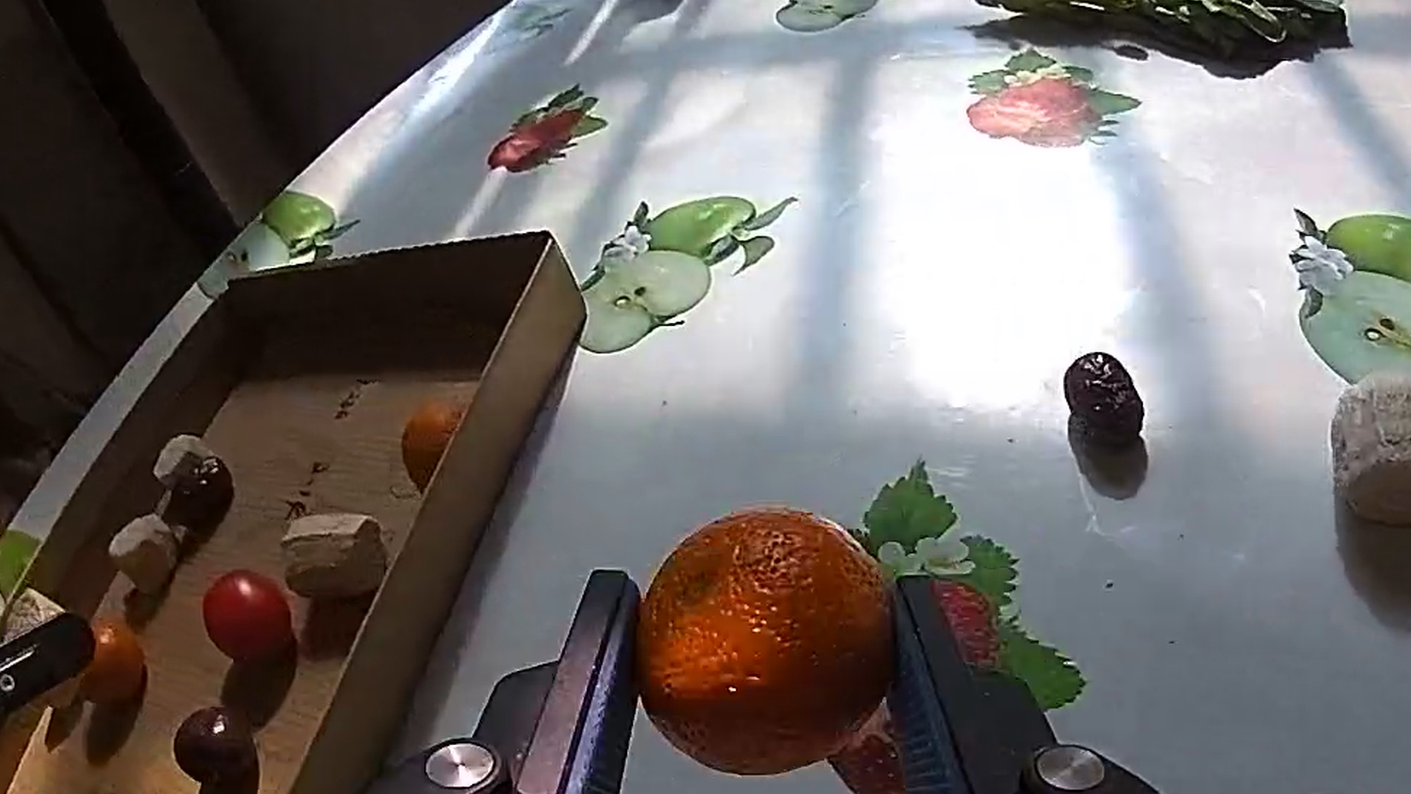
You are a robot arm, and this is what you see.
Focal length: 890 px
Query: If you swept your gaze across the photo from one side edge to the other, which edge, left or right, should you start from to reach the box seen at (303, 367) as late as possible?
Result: Right.
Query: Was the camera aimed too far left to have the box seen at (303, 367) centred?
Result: No.
